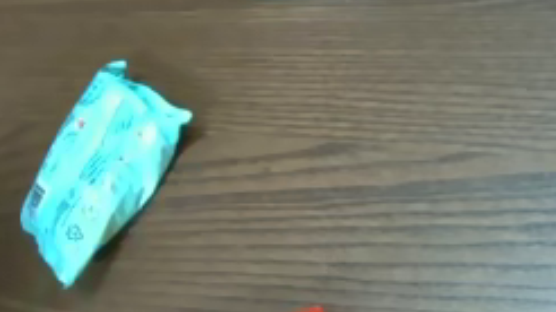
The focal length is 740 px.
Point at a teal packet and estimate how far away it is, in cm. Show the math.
Pixel: (111, 152)
Endpoints: (40, 255), (153, 92)
Span in pixels = sqrt((153 - 40)**2 + (255 - 92)**2) = 198 px
Real span ~ 12.2 cm
Distance from the camera = focal length * real span / span in pixels = 740 * 12.2 / 198 = 45.6 cm
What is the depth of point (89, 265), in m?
0.455
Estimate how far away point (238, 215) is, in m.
0.422
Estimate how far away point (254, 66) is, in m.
0.441
